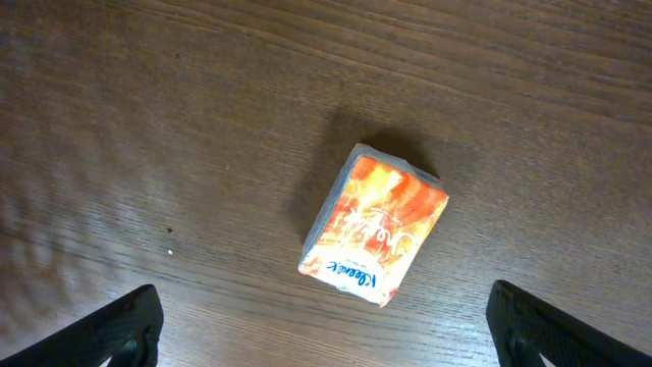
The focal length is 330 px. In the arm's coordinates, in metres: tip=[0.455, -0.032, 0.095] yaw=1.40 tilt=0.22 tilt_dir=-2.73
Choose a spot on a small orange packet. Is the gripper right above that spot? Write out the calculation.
Small orange packet: at (383, 207)
Where the gripper would land: (343, 210)
Offset right in the image ≈ 0.020 m
Offset up in the image ≈ 0.002 m
Image right, in the arm's axes = (cos(yaw), sin(yaw)) = (cos(1.40), sin(1.40)) = (0.170, 0.985)
Image up, in the arm's axes = (-sin(yaw), cos(yaw)) = (-0.985, 0.170)
Move = offset right × image right + offset up × image up = 0.020 × (0.170, 0.985) + 0.002 × (-0.985, 0.170) = (0.001, 0.020) m
New position = tip + move = (0.455, -0.032) + (0.001, 0.020) = (0.456, -0.012) m
Distance to move = √(0.001² + 0.020²) = 0.02002 m
Lined up (within 0.02 m)? 0.02002 ≥ 0.02, so no
